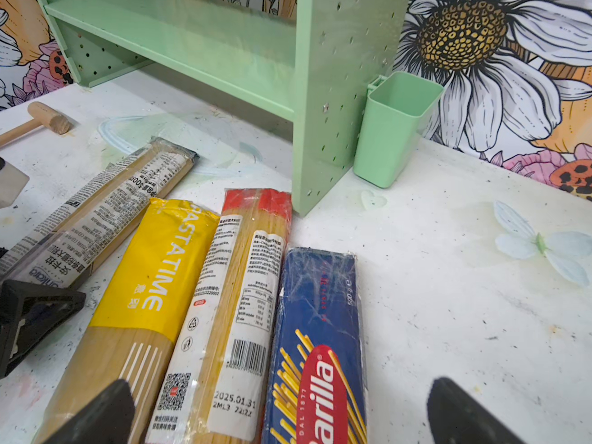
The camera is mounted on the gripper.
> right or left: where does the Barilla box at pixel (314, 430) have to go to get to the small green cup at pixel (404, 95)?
Right
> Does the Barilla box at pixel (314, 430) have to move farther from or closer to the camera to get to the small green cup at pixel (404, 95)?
Farther
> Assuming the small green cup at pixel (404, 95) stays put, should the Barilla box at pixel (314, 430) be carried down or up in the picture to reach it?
Up
